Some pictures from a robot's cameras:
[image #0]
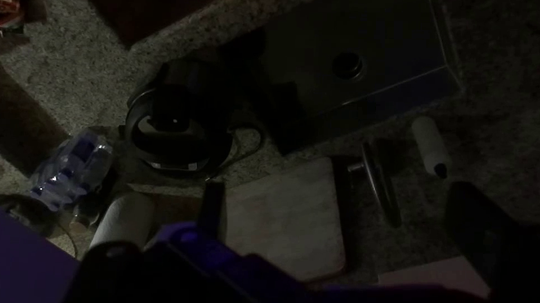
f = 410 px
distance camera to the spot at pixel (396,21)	111.5 centimeters.
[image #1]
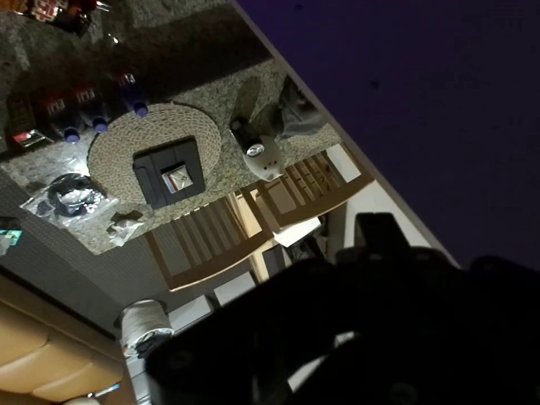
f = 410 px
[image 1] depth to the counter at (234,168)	138.7 centimeters.
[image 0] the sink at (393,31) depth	113.7 centimeters.
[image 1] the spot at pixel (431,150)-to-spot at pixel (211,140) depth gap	96.8 centimeters.
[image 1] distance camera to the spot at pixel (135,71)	109.6 centimeters.
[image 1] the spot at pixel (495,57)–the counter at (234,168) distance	112.4 centimeters.
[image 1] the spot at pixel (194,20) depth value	107.1 centimeters.
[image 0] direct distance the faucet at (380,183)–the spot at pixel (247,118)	43.9 centimeters.
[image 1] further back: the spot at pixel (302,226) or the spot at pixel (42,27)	The spot at pixel (302,226).
